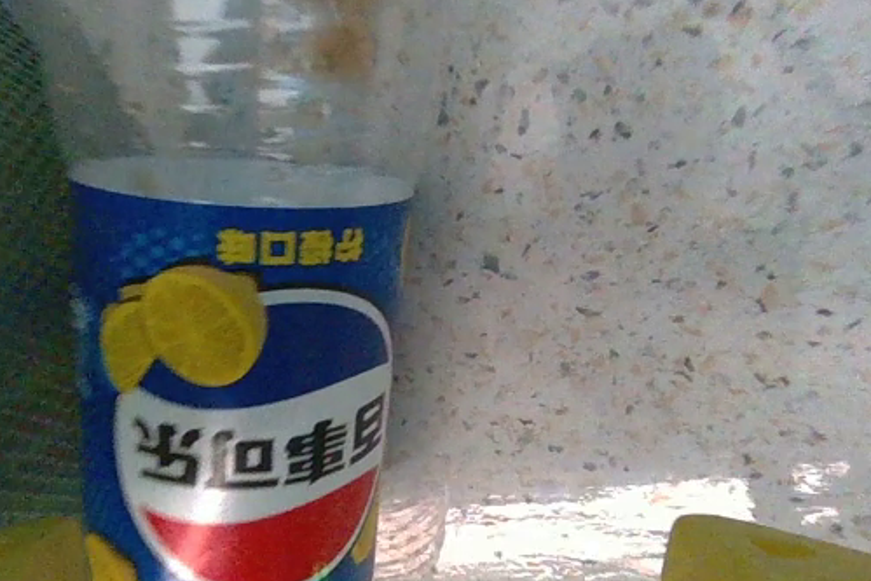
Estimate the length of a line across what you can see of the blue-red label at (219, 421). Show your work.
Physical span ≈ 5.1 cm
Edge pixels: (82, 416), (385, 428)
Span in the image = √((385 − 82)² + (428 − 416)²) = 303 px
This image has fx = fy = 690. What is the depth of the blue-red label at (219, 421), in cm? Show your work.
Depth = focal length × physical span / span in the image = 690 × 5.1 / 303 = 11.6 cm
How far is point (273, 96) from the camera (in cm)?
14.5
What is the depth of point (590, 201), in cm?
12.9
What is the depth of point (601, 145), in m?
0.13
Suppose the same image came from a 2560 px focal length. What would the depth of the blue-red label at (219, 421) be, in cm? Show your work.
Depth = focal length × physical span / span in the image = 2560 × 5.1 / 303 = 43.1 cm
